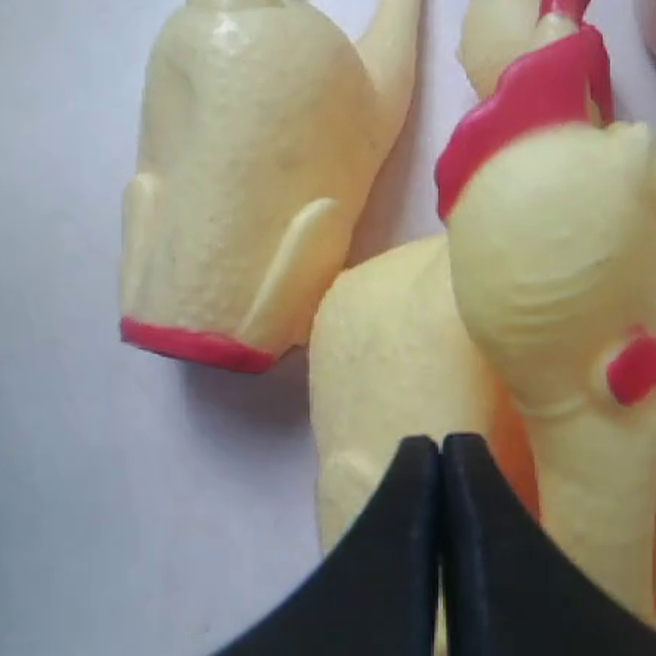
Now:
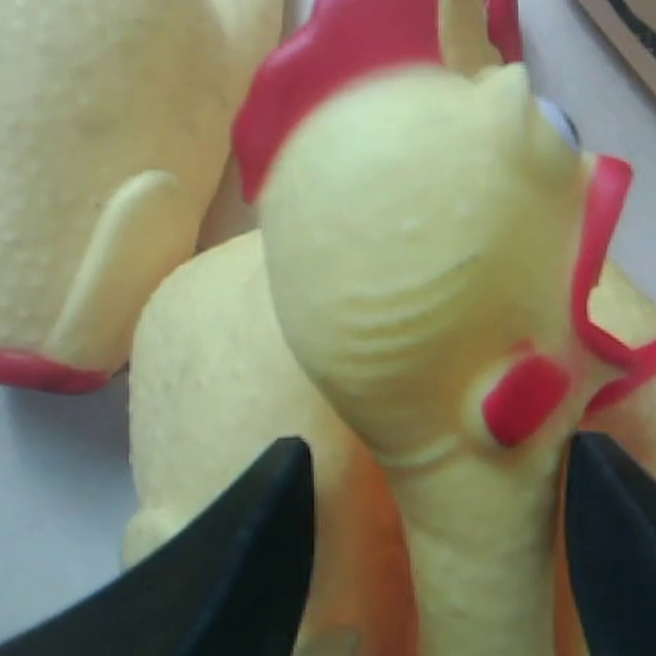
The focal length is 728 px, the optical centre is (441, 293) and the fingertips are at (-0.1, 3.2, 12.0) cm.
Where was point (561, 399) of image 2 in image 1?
out of view
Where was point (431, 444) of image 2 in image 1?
[565, 400]
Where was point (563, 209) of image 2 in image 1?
out of view
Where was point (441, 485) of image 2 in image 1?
[570, 434]
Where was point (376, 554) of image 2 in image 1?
[516, 490]
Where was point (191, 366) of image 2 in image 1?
[372, 343]
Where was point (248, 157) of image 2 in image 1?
[445, 185]
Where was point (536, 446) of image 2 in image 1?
[646, 408]
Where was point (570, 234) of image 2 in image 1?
out of view
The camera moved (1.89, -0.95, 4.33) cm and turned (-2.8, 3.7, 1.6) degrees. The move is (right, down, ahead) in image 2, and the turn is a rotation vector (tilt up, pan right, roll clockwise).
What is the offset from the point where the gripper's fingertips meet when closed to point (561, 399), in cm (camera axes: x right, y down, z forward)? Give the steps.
In image 1: out of view, so can't triangulate
Depth by eye: about 11.1 cm
Right of the camera = (x - centre x) * depth / focal length = (561 - 441) * 11.1 / 728 = 1.8 cm
Down from the camera = (y - centre y) * depth / focal length = (399 - 293) * 11.1 / 728 = 1.6 cm
Offset = (right, down, depth) - fingertips = (1.8, 1.6, 11.1) - (-0.1, 3.2, 12.0) = (1.9, -1.6, -0.9) cm
Would closing now pinch that exact spot? no
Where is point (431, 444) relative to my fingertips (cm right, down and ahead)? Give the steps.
In image 1: (565, 400)
Lens distortion: small
With the camera's turn undone = (565, 400) rotated by (2.8, -3.7, -1.6) degrees = (519, 360)
Disparity in x = 519 - 431 = 88 px
Pixels from centre = 519 - 441 = 78 px
Depth = (focal length * move right - pixels from centre * move ahead) / disparity = (728 * 1.89 - 78 * 4.33) / 88 = (1375.92 - 337.74) / 88 = 1038.18 / 88 = 11.8 cm
Right of the camera = (x - centre x) * depth / focal length = (431 - 441) * 11.8 / 728 = -0.2 cm
Down from the camera = (y - centre y) * depth / focal length = (444 - 293) * 11.8 / 728 = 2.4 cm
Offset = (right, down, depth) - fingertips = (-0.2, 2.4, 11.8) - (-0.1, 3.2, 12.0) = (-0.1, -0.8, -0.2) cm
Would closing now pinch that exact spot? yes
